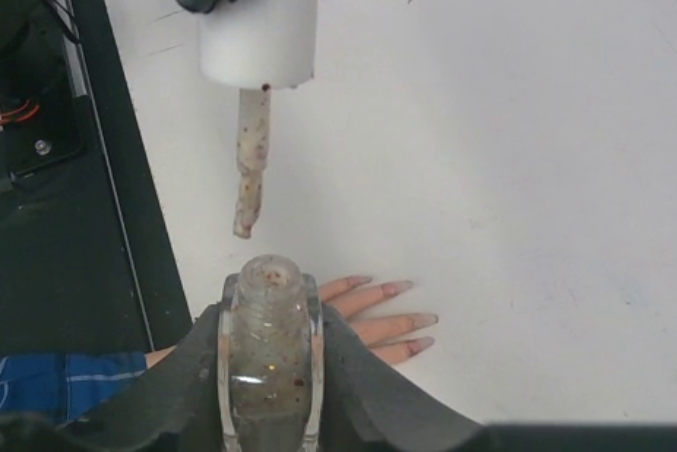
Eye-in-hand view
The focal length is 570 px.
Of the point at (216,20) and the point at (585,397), the point at (216,20) is higher.
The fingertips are 0.266 m off the tabletop.
